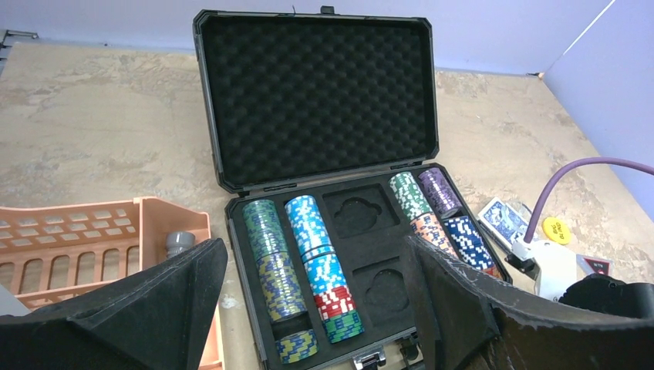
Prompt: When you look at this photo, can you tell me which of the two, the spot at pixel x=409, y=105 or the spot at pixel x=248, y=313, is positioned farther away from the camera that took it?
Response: spot at pixel x=409, y=105

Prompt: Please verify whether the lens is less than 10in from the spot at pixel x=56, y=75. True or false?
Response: false

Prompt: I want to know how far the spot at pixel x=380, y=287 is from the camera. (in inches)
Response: 15.9

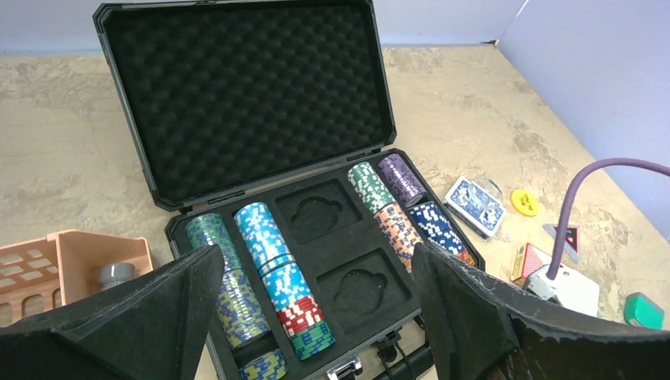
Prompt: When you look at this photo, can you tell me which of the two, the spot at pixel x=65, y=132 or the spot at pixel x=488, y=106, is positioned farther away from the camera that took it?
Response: spot at pixel x=488, y=106

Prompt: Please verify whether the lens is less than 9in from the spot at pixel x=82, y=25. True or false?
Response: false

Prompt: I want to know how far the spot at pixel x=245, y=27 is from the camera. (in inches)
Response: 16.2

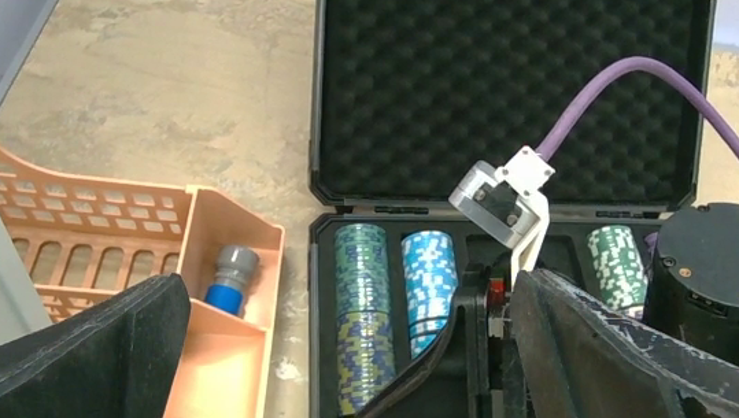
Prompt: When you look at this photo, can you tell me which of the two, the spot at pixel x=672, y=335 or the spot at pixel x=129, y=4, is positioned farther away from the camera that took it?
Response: spot at pixel x=129, y=4

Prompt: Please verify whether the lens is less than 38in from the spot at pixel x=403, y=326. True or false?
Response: true

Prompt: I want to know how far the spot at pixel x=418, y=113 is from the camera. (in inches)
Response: 18.7

